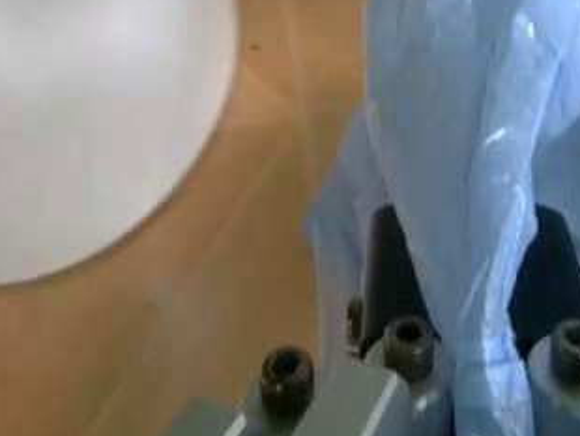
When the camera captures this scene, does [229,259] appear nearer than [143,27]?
No

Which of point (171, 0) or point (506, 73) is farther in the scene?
point (171, 0)

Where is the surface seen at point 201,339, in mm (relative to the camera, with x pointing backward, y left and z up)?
(-464, 62, -66)

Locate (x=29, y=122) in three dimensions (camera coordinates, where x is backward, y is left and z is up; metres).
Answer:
(-0.368, 0.141, 0.040)

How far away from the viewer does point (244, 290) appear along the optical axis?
1.549 feet

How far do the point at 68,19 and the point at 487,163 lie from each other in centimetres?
29.2

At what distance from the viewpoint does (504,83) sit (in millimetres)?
95

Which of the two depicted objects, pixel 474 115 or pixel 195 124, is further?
pixel 195 124

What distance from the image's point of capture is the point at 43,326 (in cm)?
47.7

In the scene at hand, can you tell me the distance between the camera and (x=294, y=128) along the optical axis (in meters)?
0.516

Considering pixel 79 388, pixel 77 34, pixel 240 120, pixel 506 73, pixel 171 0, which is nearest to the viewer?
pixel 506 73

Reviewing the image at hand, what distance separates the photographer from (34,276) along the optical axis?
1.554 ft

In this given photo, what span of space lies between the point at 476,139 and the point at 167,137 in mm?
378

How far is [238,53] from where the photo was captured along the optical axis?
54.4cm

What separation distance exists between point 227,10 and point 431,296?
1.383 feet

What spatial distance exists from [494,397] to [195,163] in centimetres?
43.7

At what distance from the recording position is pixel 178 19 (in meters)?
0.406

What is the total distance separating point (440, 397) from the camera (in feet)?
0.306

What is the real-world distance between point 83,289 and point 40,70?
0.549 feet

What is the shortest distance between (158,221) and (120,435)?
12.0 cm

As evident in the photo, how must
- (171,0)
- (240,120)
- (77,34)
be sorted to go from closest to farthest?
(77,34) < (171,0) < (240,120)

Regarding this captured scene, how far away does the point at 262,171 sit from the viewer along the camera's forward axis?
503 mm

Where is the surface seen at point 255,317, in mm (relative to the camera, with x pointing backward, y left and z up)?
(-465, 23, -55)
